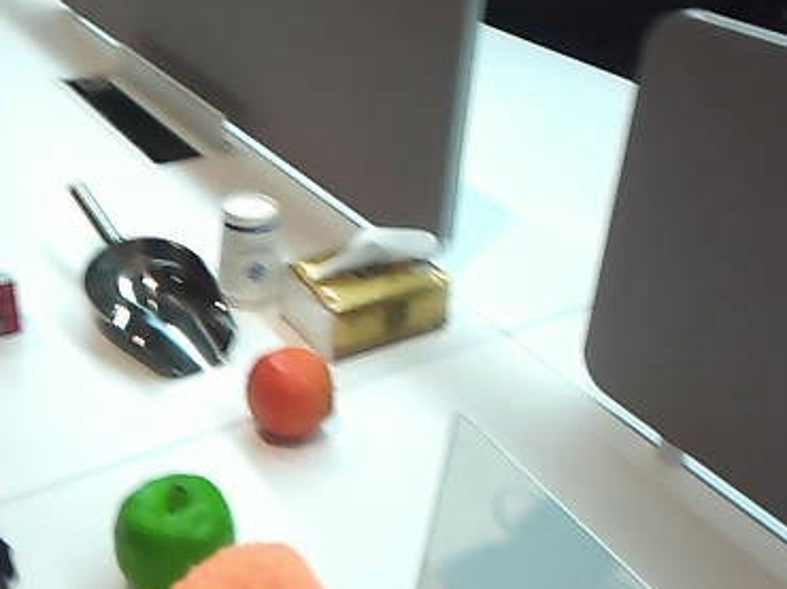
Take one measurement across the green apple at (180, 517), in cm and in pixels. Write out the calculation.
Real span ≈ 7.9 cm
Edges: (121, 569), (216, 487)
Span in the image = √((216 − 121)² + (569 − 487)²) = 125 px
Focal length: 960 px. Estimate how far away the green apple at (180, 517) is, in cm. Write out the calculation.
Distance from the camera = focal length × real span / span in the image = 960 × 7.9 / 125 = 60.7 cm
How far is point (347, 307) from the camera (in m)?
0.87
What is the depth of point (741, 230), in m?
0.67
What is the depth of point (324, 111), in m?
1.13
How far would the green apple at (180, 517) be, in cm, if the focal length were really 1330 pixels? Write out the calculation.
Distance from the camera = focal length × real span / span in the image = 1330 × 7.9 / 125 = 84.1 cm
